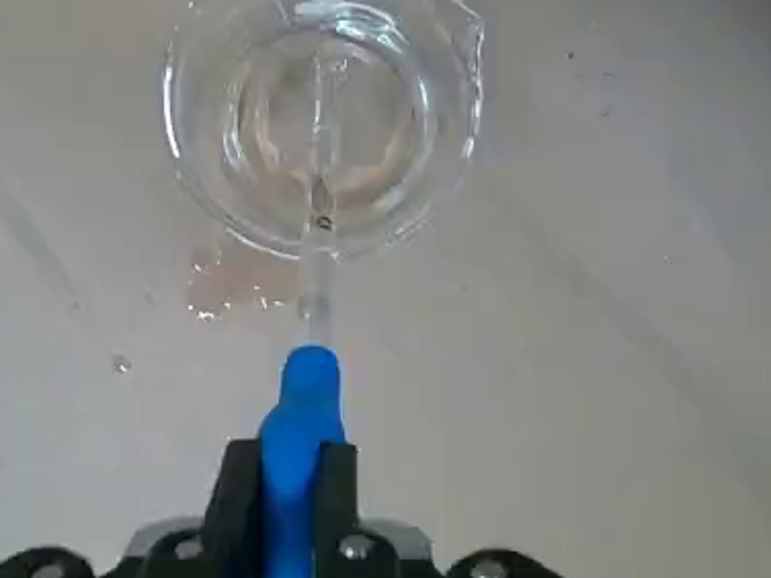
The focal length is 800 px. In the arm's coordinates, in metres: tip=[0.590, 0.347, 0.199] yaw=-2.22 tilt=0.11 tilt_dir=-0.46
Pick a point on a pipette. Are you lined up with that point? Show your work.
Pipette: pixel (300, 417)
Where the gripper would land: (330, 322)
Offset right in the picture ≈ 0.001 m
Offset up in the picture ≈ 0.013 m (measured parallel to the ground, though from here the point appears below the landing spot)
Picture right, in the arm's axes = (cos(yaw), sin(yaw)) = (cos(-2.22), sin(-2.22)) = (-0.605, -0.797)
Picture up, in the arm's axes = (-sin(yaw), cos(yaw)) = (0.797, -0.605)
Move = offset right × picture right + offset up × picture up = 0.001 × (-0.605, -0.797) + 0.013 × (0.797, -0.605) = (0.010, -0.009) m
Goal = tip + move = (0.590, 0.347) + (0.010, -0.009) = (0.600, 0.338) m
Length of the move = √(0.010² + (-0.009)²) = 0.013 m
Lined up (within 0.02 m)? 0.013 < 0.02, so yes
